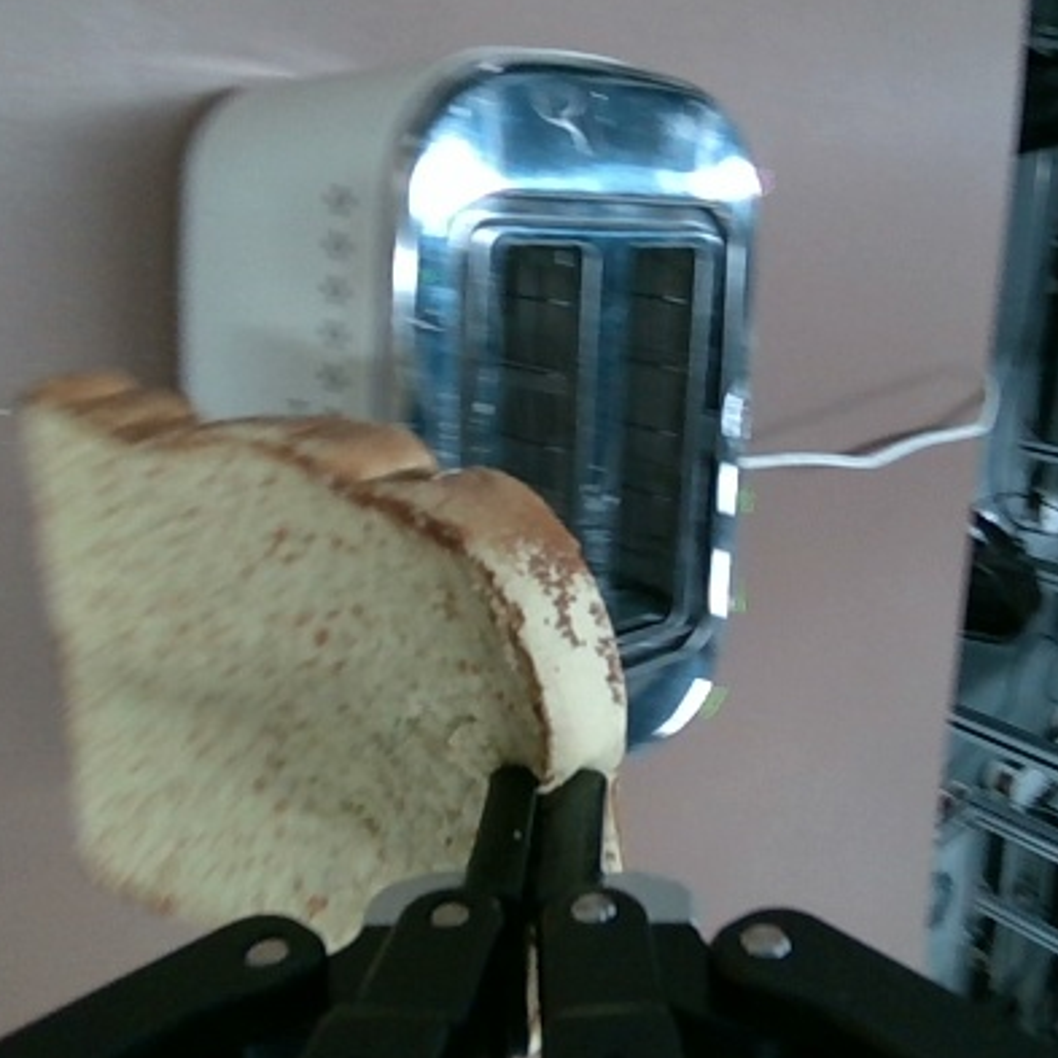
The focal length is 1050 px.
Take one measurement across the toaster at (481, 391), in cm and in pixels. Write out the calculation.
Physical size ≈ 21.9 cm
Edge pixels: (183, 374), (748, 407)
Size in the image = √((748 − 183)² + (407 − 374)²) = 566 px
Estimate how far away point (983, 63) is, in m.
0.775
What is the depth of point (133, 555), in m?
0.191
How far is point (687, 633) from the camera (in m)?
0.397
